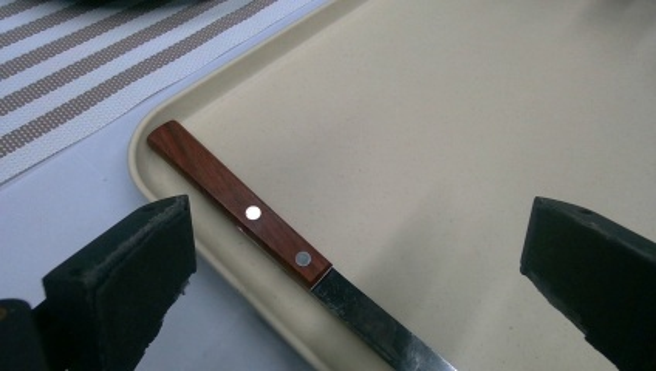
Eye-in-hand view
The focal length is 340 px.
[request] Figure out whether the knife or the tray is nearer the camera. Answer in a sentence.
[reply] It's the knife.
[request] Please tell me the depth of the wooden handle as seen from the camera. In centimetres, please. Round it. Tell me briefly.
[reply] Around 15 cm.
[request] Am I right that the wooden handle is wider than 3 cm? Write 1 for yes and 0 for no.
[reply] 0
